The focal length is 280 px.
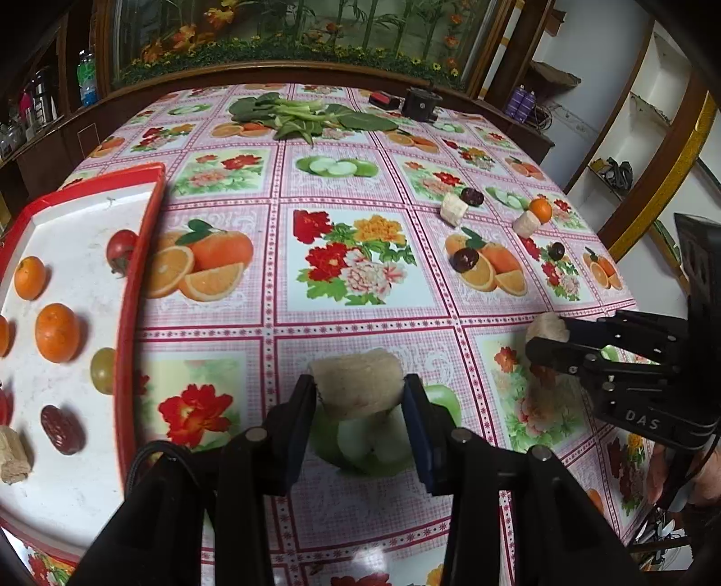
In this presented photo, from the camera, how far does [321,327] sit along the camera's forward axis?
160mm

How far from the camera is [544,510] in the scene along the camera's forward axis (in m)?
0.042

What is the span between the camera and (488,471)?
0.059 m

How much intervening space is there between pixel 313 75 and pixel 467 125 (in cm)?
80.1

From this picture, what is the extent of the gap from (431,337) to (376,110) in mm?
468

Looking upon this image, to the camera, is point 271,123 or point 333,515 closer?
point 333,515

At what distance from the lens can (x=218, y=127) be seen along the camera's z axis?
0.286m

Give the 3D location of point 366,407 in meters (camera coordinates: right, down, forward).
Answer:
(0.003, 0.039, 0.106)

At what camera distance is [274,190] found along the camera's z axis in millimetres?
221

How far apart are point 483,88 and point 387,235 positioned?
1.639 m

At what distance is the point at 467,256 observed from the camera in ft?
0.666

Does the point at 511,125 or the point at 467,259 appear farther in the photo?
the point at 511,125

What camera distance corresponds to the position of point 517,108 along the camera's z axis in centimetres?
98.6

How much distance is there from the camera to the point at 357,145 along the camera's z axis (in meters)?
0.299

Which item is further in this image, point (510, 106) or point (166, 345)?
point (510, 106)

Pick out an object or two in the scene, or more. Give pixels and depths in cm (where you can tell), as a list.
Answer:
- red date (61, 429)
- beige sugarcane chunk (358, 381): 10.6 cm
- red-rimmed white tray (131, 288): 11.5 cm
- green grape (103, 370)
- tomato (121, 248)

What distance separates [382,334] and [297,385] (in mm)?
72

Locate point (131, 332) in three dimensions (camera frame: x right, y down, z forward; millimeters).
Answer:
(-124, 12, 114)
